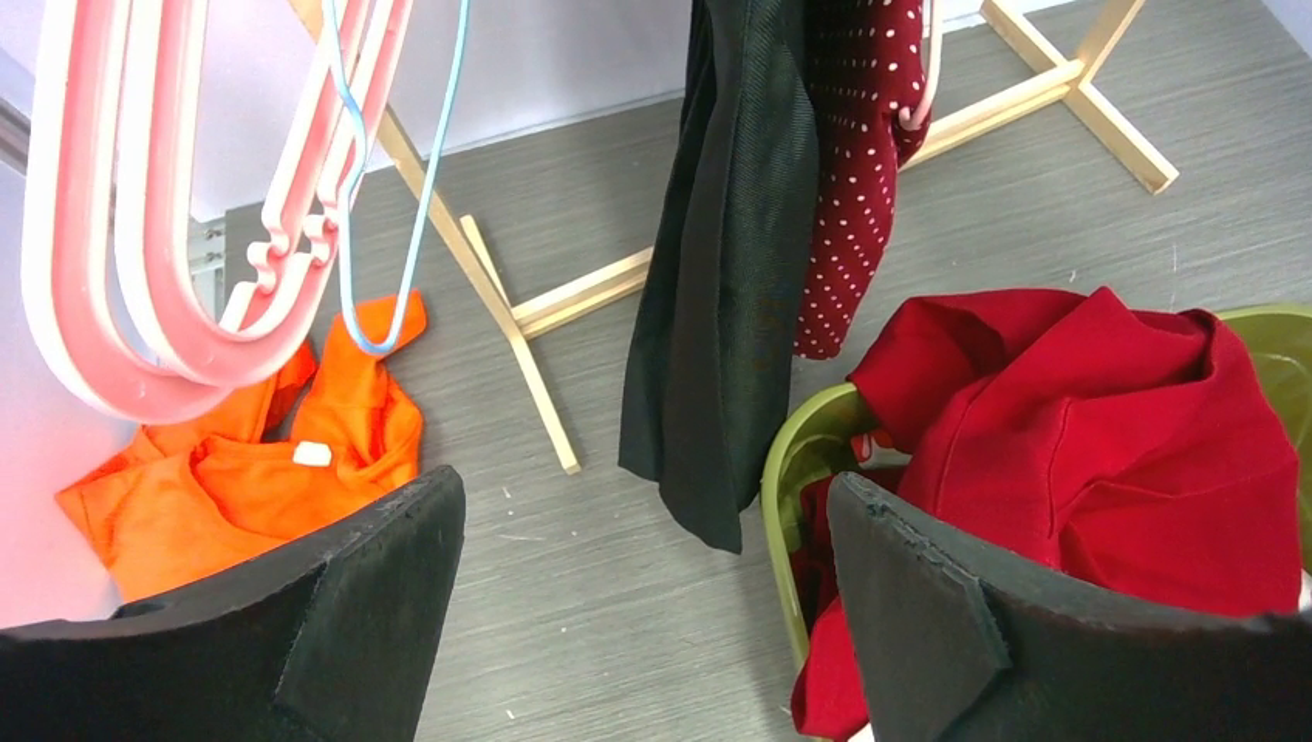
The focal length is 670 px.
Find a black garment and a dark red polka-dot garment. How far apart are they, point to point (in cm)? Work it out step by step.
Black garment: at (707, 371), depth ≈ 28.1 cm
Dark red polka-dot garment: at (862, 31), depth ≈ 27.6 cm
Gap across the image ≈ 15.6 cm
Depth gap = 28.1 - 27.6 = 0.5 cm
Total distance = sqrt(gap across the image^2 + depth gap^2) = sqrt(15.6^2 + 0.5^2) = 15.6 cm
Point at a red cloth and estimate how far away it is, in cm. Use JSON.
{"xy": [1077, 413], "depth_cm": 29.9}
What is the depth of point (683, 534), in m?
0.534
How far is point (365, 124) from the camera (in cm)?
22.8
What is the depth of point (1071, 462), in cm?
29.6
